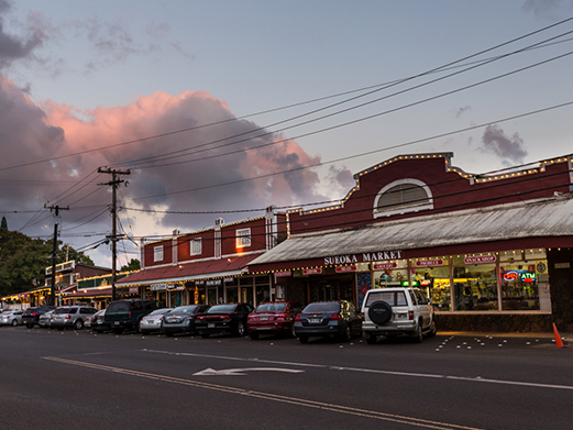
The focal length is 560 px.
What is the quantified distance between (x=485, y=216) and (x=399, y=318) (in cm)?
755

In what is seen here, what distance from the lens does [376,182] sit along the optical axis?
27.3 m

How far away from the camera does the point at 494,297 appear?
73.0ft

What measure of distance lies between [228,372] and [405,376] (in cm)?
358

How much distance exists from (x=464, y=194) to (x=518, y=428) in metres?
18.8

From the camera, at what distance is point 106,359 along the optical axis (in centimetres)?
1512

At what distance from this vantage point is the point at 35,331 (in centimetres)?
3493

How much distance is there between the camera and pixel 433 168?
25281 millimetres

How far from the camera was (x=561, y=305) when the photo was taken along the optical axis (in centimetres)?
1997

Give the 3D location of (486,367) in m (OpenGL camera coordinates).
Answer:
(4.04, -3.09, -11.41)

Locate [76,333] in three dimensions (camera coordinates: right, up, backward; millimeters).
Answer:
(-11770, -6657, -31251)

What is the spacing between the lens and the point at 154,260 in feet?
144

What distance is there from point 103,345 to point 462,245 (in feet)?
44.5

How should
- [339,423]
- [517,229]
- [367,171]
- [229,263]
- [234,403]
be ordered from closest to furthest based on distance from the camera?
[339,423], [234,403], [517,229], [367,171], [229,263]

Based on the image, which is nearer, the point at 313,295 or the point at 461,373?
the point at 461,373

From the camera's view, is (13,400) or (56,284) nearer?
(13,400)

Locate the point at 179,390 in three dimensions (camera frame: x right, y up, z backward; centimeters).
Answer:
(-180, -297, -944)

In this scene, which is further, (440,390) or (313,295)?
(313,295)

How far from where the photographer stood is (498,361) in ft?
41.0

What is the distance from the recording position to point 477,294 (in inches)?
899

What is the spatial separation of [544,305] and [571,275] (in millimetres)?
1671

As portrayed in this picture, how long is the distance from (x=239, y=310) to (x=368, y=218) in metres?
7.91

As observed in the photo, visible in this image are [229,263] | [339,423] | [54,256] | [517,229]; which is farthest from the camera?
[54,256]
